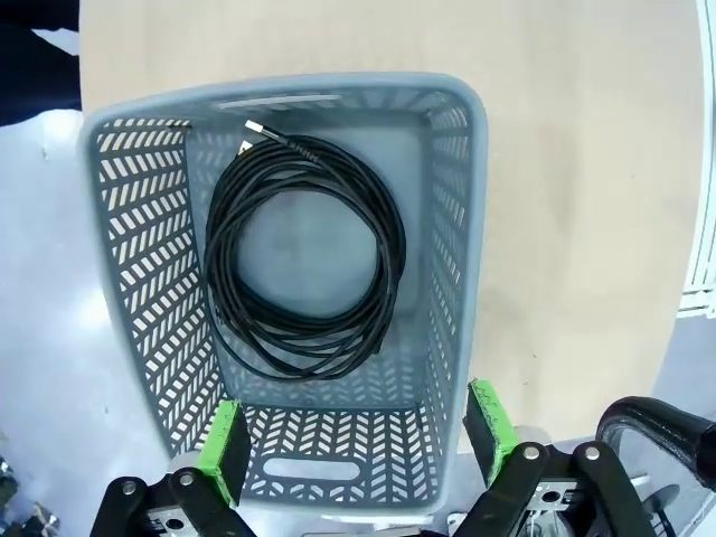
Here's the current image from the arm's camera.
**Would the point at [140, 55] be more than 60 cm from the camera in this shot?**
no

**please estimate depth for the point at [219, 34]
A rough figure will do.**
26 cm

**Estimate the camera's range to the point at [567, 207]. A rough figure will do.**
31 cm

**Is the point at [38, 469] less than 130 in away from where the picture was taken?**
yes

